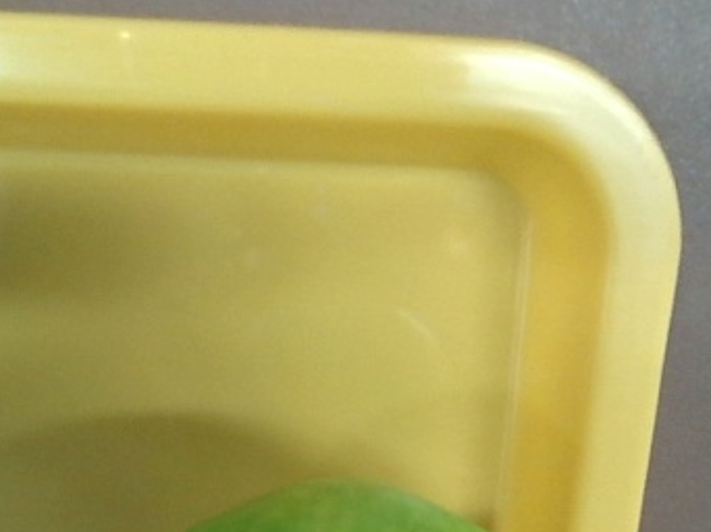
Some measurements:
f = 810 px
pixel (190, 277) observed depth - 170 millimeters
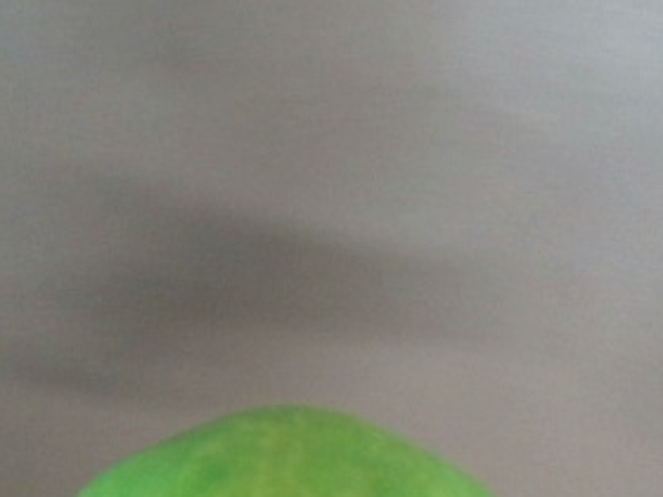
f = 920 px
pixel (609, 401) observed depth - 321 millimeters
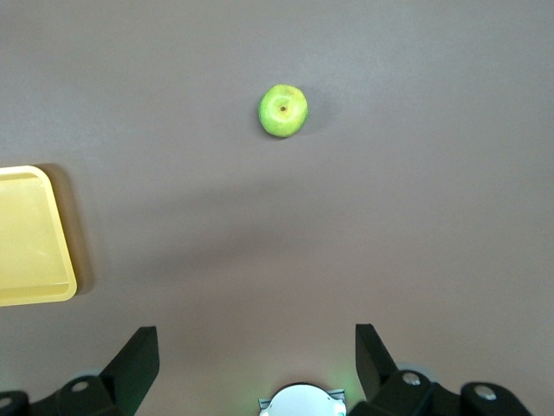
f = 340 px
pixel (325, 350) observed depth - 699 millimeters
